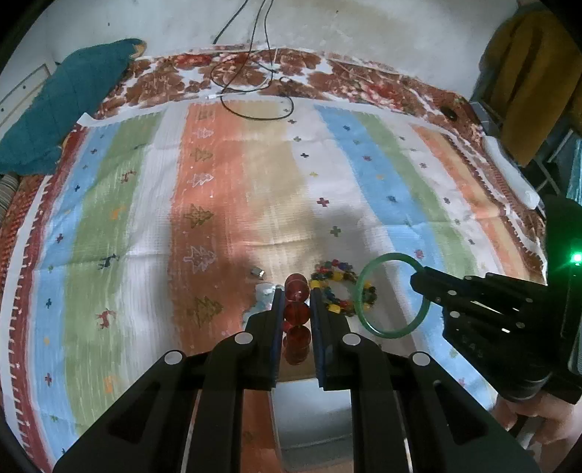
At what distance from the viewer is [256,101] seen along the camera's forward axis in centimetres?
49.5

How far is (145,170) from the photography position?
326 millimetres

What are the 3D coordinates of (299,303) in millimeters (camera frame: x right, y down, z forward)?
(4, 35, 117)

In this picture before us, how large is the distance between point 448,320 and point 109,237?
393 millimetres

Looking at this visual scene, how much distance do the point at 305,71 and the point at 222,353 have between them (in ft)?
2.663

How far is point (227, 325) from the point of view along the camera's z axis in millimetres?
231

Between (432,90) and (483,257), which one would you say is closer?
(483,257)

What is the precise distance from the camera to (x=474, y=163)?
0.626m

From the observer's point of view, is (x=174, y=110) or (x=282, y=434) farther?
(x=174, y=110)

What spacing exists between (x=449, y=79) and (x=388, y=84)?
0.486 meters

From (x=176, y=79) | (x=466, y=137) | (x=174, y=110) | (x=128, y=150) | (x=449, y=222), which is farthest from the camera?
(x=466, y=137)

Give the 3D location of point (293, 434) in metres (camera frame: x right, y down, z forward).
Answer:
(0.001, 0.212, 0.177)

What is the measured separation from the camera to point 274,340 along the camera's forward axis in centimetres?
8.1

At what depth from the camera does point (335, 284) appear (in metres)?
0.285

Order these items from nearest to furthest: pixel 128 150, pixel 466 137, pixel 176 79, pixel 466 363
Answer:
pixel 466 363 < pixel 128 150 < pixel 176 79 < pixel 466 137

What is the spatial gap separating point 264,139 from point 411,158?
1.202 ft

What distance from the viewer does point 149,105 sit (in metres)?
0.439

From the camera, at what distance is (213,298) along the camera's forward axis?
24.5cm

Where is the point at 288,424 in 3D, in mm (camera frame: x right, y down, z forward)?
(-5, 200, 183)

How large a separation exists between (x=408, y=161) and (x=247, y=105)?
16.13 inches

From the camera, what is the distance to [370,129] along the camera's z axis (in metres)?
0.526

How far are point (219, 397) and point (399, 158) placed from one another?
1.848 ft

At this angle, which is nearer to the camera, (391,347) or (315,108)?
(391,347)
